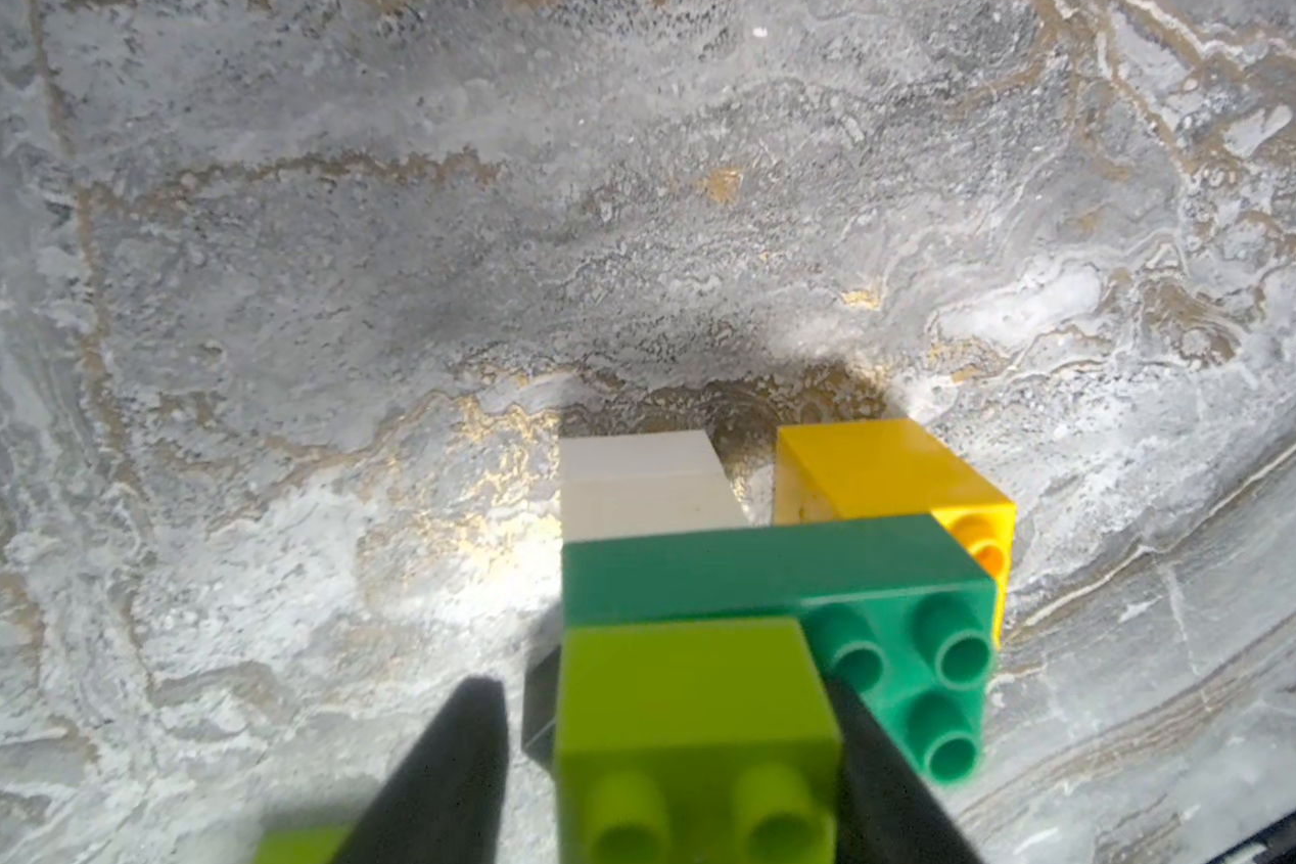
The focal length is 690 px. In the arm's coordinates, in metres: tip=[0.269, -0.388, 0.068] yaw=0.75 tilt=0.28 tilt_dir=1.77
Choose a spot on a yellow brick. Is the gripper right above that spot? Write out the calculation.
Yellow brick: pixel (870, 468)
Spot straight below the gripper: (657, 724)
Error right in the picture ≈ 0.045 m
Error up in the picture ≈ 0.018 m
Picture right, in the arm's axes = (cos(yaw), sin(yaw)) = (cos(0.75), sin(0.75)) = (0.732, 0.682)
Picture up, in the arm's axes = (-sin(yaw), cos(yaw)) = (-0.682, 0.732)
Move = error right × picture right + error up × picture up = 0.045 × (0.732, 0.682) + 0.018 × (-0.682, 0.732) = (0.021, 0.044) m
Goal = tip + move = (0.269, -0.388) + (0.021, 0.044) = (0.290, -0.344) m
Distance to move = √(0.021² + 0.044²) = 0.049 m
Lined up (within 0.02 m)? 0.049 ≥ 0.02, so no
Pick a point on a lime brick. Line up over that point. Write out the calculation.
Lime brick: pixel (700, 732)
Spot straight below the gripper: (657, 724)
Error right in the picture ≈ 0.001 m
Error up in the picture ≈ 0.018 m
Picture right, in the arm's axes = (cos(yaw), sin(yaw)) = (cos(0.75), sin(0.75)) = (0.732, 0.682)
Picture up, in the arm's axes = (-sin(yaw), cos(yaw)) = (-0.682, 0.732)
Move = error right × picture right + error up × picture up = 0.001 × (0.732, 0.682) + 0.018 × (-0.682, 0.732) = (-0.012, 0.014) m
Goal = tip + move = (0.269, -0.388) + (-0.012, 0.014) = (0.257, -0.374) m
Distance to move = √((-0.012)² + 0.014²) = 0.018 m
Lined up before moving (within 0.02 m)? 0.018 < 0.02, so yes
